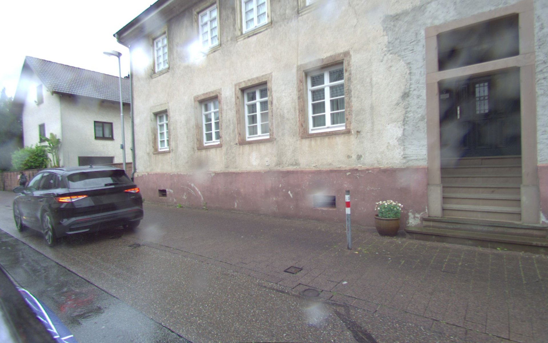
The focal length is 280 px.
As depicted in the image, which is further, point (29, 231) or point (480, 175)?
point (29, 231)

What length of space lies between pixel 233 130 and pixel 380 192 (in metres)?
4.47

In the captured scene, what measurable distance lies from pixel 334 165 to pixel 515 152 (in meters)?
3.64

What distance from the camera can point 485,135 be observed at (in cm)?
615

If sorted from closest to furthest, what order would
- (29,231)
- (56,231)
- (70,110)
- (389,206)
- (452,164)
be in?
(389,206)
(56,231)
(452,164)
(29,231)
(70,110)

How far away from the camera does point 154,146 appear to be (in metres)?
11.2

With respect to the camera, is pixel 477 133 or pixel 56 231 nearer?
pixel 56 231

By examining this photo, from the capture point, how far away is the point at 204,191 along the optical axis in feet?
30.2

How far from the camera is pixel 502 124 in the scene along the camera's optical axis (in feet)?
19.4

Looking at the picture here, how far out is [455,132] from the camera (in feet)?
21.2

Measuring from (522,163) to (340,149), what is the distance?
11.1ft

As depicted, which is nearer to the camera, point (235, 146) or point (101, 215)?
point (101, 215)

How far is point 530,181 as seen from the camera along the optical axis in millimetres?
4378

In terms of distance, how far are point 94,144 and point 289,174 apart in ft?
62.7

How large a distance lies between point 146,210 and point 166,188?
15.2 feet

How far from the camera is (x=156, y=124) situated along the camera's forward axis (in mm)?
11266

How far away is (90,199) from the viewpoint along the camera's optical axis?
5.33 metres

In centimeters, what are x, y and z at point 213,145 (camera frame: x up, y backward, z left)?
(77, -892, 175)

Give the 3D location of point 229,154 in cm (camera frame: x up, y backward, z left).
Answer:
(45, -844, 120)

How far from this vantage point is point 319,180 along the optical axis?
6505 mm

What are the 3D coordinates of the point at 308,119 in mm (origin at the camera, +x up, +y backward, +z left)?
(1182, -6865, -944)

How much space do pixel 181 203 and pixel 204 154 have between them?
6.78 ft

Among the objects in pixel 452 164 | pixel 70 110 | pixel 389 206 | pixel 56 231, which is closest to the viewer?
pixel 389 206
